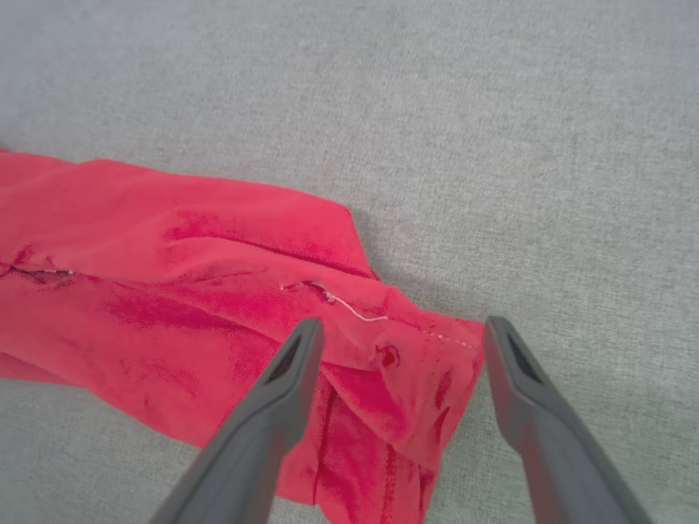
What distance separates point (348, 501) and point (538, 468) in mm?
114

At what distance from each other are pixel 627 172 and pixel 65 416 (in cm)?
32.1

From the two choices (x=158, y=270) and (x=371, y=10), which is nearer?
(x=158, y=270)

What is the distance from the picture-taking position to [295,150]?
23.5cm

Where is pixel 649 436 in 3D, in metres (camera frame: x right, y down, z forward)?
(0.119, 0.069, 0.140)

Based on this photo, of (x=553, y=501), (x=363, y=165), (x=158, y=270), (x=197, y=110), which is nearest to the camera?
(x=553, y=501)

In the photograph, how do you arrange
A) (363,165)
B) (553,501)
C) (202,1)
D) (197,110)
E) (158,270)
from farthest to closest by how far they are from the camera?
(202,1)
(197,110)
(363,165)
(158,270)
(553,501)

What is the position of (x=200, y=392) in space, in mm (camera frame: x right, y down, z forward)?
(-66, 58, 179)

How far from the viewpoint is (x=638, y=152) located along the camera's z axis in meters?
0.183

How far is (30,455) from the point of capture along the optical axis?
8.98 inches

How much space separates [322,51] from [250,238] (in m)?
0.152

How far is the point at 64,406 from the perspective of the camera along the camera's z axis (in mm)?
227

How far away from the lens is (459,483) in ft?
0.512

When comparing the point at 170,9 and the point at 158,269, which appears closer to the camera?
the point at 158,269

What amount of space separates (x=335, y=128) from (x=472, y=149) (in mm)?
79

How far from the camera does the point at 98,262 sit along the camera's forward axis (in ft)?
0.648

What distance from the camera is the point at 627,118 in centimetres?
19.2

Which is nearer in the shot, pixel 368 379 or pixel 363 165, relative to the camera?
pixel 368 379

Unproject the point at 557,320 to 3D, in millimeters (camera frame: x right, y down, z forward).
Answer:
(91, 25, 164)

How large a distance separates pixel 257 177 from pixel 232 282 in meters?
0.082

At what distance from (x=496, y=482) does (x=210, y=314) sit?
14.7cm

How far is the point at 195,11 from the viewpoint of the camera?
0.325 meters

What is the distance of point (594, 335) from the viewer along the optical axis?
158 mm
